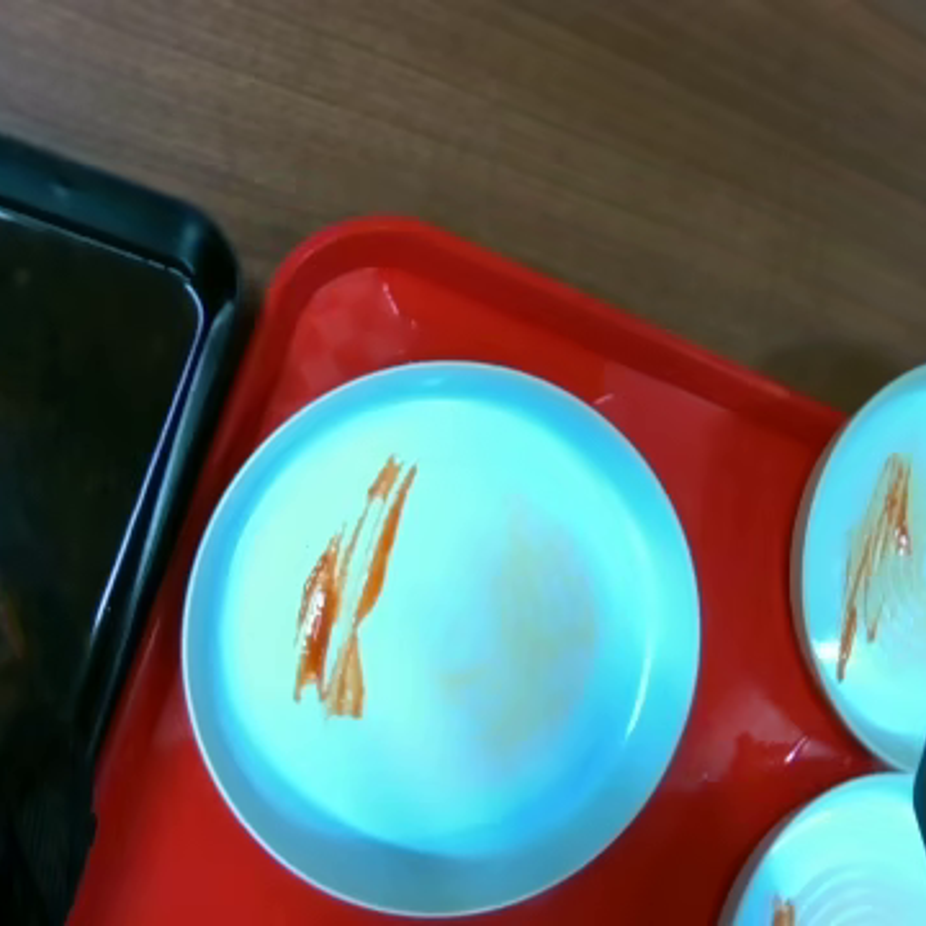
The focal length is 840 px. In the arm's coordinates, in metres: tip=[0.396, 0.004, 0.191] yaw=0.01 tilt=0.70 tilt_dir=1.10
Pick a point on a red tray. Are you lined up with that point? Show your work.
Red tray: at (389, 297)
Spot straight below the gripper: (288, 649)
Error right in the image ≈ 0.031 m
Error up in the image ≈ 0.128 m
Image right, in the arm's axes = (cos(yaw), sin(yaw)) = (cos(0.01), sin(0.01)) = (1.000, 0.010)
Image up, in the arm's axes = (-sin(yaw), cos(yaw)) = (-0.010, 1.000)
Move = error right · image right + error up · image up = 0.031 · (1.000, 0.010) + 0.128 · (-0.010, 1.000) = (0.030, 0.128) m
Target = tip + move = (0.396, 0.004) + (0.030, 0.128) = (0.426, 0.132) m
Distance to move = √(0.030² + 0.128²) = 0.131 m
Lined up (within 0.02 m)? 0.131 ≥ 0.02, so no
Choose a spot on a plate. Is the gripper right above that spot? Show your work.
Plate: at (446, 523)
Spot straight below the gripper: (288, 649)
Error right in the image ≈ 0.053 m
Error up in the image ≈ 0.044 m
Image right, in the arm's axes = (cos(yaw), sin(yaw)) = (cos(0.01), sin(0.01)) = (1.000, 0.010)
Image up, in the arm's axes = (-sin(yaw), cos(yaw)) = (-0.010, 1.000)
Move = error right · image right + error up · image up = 0.053 · (1.000, 0.010) + 0.044 · (-0.010, 1.000) = (0.053, 0.045) m
Target = tip + move = (0.396, 0.004) + (0.053, 0.045) = (0.449, 0.049) m
Distance to move = √(0.053² + 0.045²) = 0.070 m
Lined up (within 0.02 m)? 0.070 ≥ 0.02, so no
